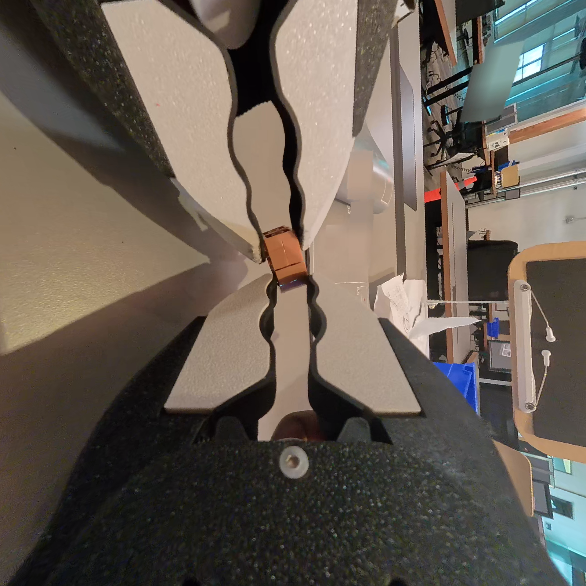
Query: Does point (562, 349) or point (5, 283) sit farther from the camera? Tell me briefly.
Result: Point (562, 349) sits farther back.
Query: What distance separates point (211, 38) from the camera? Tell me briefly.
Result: Approximately 6.8 cm.
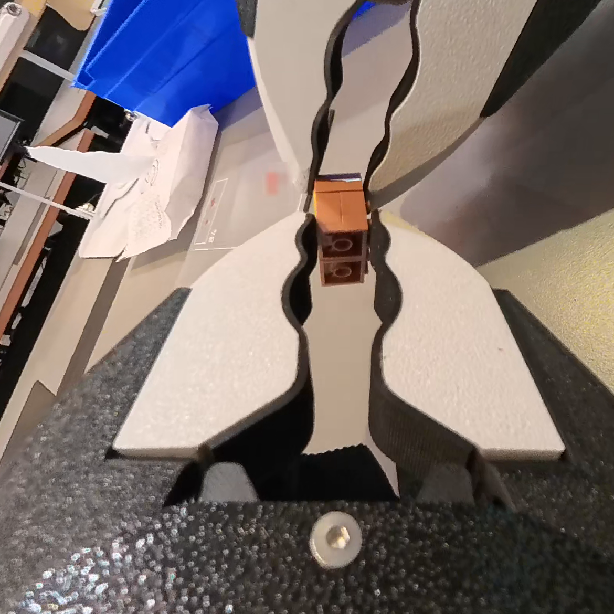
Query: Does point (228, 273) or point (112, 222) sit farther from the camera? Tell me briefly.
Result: Point (112, 222) sits farther back.
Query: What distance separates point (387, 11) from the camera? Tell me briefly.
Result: Approximately 24.7 cm.
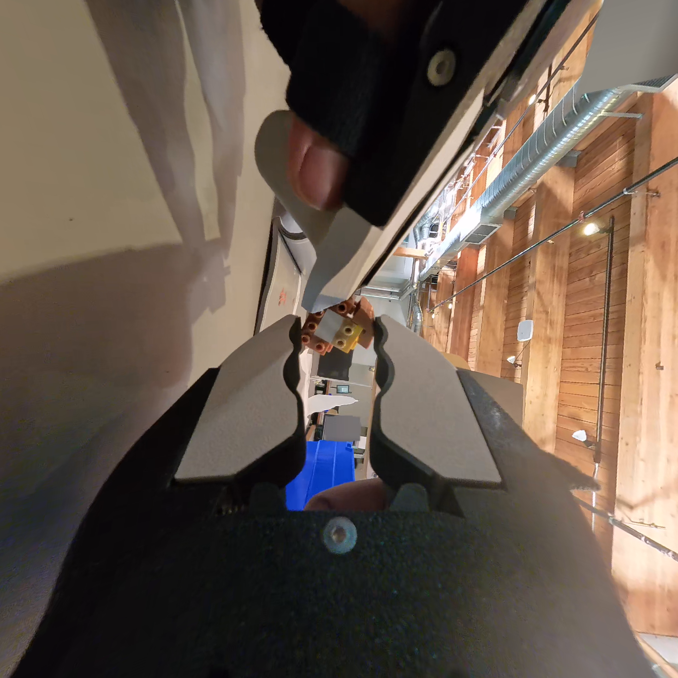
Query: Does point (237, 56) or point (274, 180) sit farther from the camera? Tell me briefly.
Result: Point (237, 56) sits farther back.
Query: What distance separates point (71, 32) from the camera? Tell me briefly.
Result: Approximately 6.1 cm.
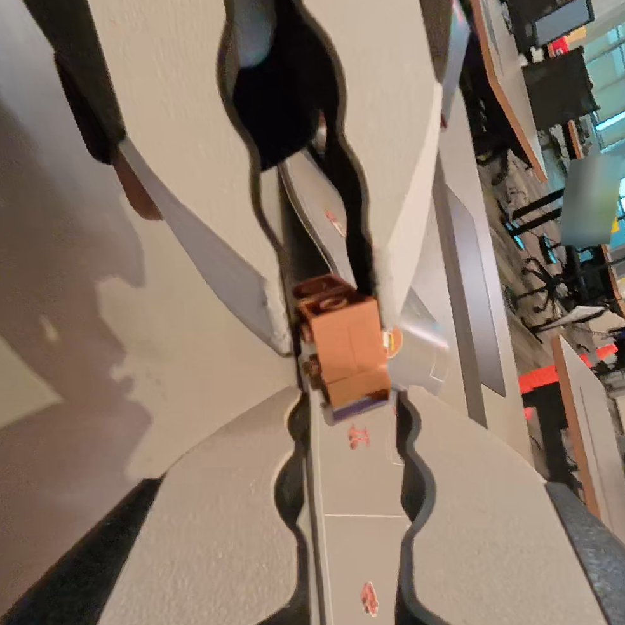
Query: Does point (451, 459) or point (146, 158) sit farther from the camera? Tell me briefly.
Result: Point (146, 158) sits farther back.
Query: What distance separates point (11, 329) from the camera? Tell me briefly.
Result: Approximately 18.3 cm.
